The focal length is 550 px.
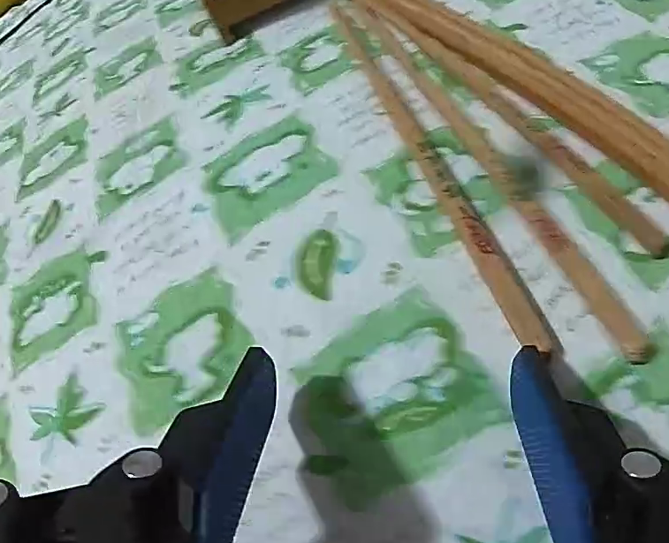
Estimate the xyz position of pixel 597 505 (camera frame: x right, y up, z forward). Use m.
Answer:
(0.039, -0.037, 0.070)

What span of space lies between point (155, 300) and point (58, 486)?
6.7 centimetres

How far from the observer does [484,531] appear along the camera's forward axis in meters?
0.104

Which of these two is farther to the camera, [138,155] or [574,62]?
[138,155]

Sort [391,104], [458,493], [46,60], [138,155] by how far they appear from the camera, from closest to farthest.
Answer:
[458,493], [391,104], [138,155], [46,60]

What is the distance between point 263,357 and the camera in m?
0.119

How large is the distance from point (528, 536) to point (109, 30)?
36.0 cm

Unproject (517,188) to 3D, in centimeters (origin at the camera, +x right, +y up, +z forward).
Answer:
(5.4, 2.4, 15.3)

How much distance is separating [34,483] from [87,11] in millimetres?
356

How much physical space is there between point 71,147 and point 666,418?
263 mm

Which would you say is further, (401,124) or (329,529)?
(401,124)

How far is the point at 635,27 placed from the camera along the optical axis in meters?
0.180

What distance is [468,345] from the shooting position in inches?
5.16

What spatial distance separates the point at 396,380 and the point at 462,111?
9.8cm

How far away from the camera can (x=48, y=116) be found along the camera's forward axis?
0.271 meters

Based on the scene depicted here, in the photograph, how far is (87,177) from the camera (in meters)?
0.221

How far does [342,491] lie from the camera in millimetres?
119

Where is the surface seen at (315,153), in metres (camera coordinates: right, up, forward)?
(-0.007, 0.041, 0.186)

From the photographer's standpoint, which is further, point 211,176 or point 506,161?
point 211,176

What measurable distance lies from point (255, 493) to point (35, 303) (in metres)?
0.119

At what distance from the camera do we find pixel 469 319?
0.135m

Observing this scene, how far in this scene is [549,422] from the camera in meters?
0.091

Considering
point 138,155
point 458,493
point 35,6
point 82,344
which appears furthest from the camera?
point 35,6
